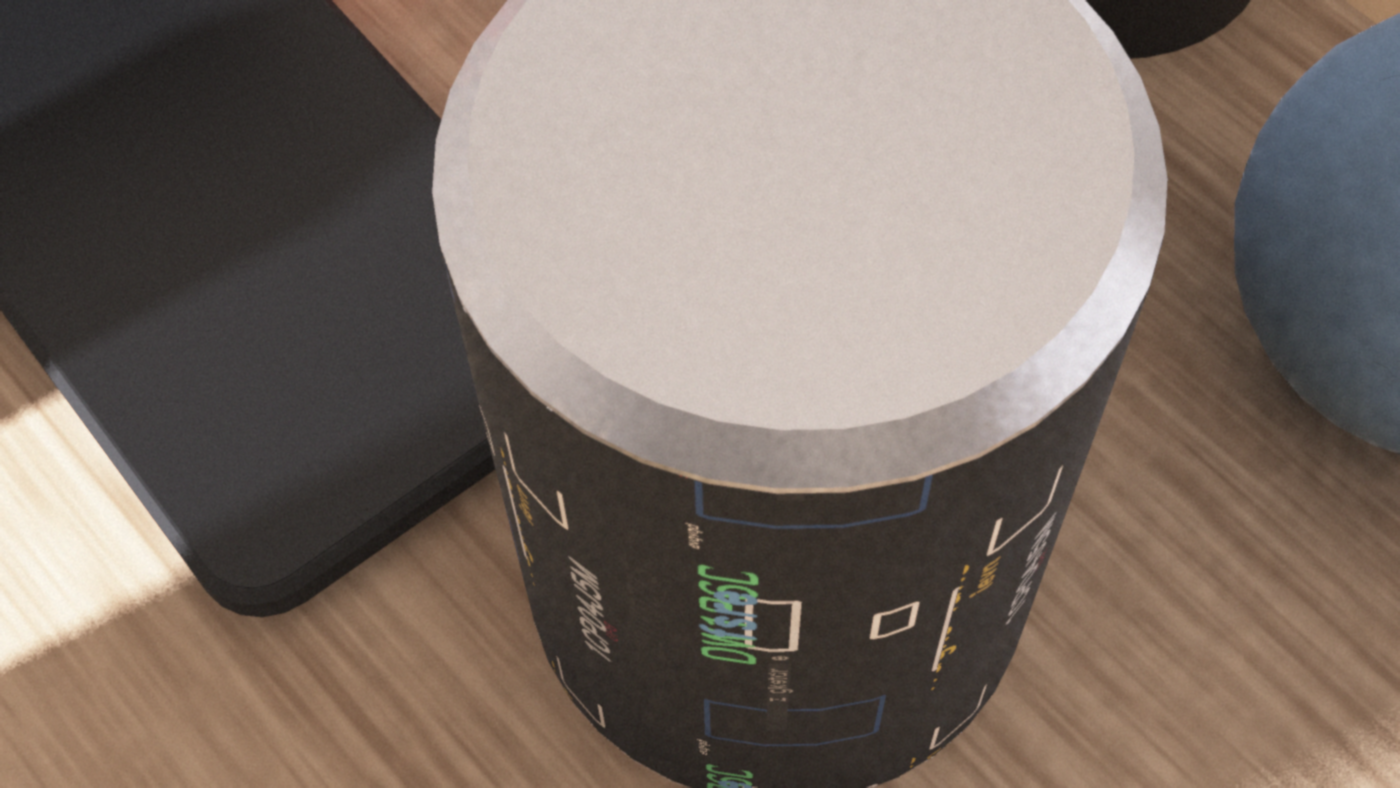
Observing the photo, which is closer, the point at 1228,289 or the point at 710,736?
the point at 710,736

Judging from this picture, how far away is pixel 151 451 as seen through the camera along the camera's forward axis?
286 millimetres

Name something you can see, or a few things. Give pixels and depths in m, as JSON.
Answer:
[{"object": "can", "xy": [792, 351], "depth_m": 0.175}]

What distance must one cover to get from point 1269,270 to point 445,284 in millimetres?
125

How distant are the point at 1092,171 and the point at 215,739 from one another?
157 mm

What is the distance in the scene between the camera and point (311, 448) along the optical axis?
0.936ft

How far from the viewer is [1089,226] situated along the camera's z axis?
18.1cm

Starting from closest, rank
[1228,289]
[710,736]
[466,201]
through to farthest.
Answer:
[466,201], [710,736], [1228,289]

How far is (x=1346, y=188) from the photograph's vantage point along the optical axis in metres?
0.25

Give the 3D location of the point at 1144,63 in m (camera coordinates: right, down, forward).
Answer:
(0.078, -0.058, 0.328)

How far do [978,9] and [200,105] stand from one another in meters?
0.17

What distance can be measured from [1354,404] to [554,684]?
0.12 metres

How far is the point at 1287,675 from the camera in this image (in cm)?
27.4

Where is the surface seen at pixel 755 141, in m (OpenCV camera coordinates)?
(0.005, -0.025, 0.187)

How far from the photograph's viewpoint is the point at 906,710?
0.24m

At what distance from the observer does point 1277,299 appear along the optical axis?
0.26 meters

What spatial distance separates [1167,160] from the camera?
0.32 m

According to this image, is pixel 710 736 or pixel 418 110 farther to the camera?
pixel 418 110
